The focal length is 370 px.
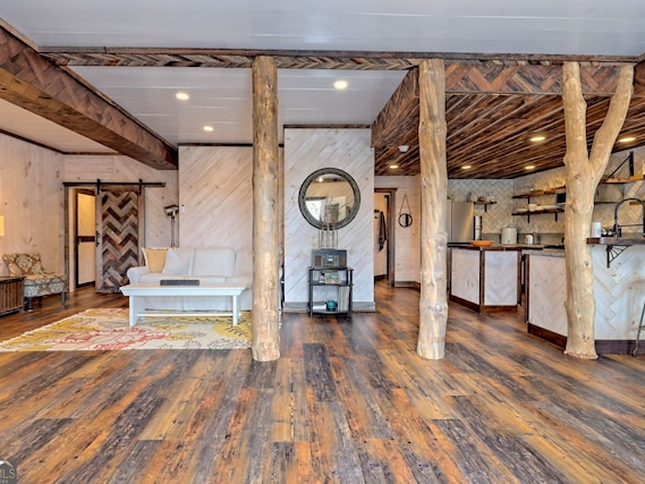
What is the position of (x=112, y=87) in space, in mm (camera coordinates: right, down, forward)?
(-2442, -1792, 4180)

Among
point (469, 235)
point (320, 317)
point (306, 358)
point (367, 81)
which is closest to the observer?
point (306, 358)

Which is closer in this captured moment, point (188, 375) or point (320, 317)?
point (188, 375)

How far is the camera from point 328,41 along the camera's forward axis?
3.27 meters

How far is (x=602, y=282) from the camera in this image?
12.2ft

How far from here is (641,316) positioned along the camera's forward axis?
12.1 ft

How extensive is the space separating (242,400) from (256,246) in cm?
140

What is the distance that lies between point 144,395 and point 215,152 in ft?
16.9

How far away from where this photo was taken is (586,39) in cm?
332

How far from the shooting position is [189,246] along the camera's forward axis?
6.82 meters

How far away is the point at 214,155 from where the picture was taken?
6856 millimetres

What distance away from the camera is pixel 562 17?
297 centimetres

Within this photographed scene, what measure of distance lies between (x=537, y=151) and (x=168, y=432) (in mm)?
6809

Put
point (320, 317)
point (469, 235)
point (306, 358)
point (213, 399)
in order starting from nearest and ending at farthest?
point (213, 399), point (306, 358), point (320, 317), point (469, 235)

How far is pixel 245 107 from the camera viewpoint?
4.89 m

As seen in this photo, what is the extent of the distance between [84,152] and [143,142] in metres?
2.64

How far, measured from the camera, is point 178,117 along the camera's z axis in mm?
5282

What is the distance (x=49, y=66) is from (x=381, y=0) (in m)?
3.16

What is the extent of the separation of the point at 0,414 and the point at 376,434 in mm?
2339

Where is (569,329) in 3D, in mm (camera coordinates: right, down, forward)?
(2368, 839, 3644)

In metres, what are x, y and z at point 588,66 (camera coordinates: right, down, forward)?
(2.60, -1.72, 3.72)

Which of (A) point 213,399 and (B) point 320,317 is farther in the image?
(B) point 320,317
